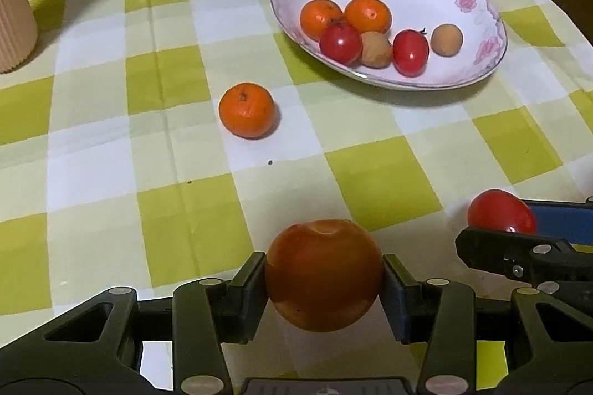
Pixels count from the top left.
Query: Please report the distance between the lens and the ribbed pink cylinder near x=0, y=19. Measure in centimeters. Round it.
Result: about 20 cm
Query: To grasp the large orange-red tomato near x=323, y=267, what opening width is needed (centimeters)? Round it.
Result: about 4 cm
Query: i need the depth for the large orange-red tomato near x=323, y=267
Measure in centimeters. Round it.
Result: about 12 cm
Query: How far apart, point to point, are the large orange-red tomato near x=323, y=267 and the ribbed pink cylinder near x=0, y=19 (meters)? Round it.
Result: about 0.27 m
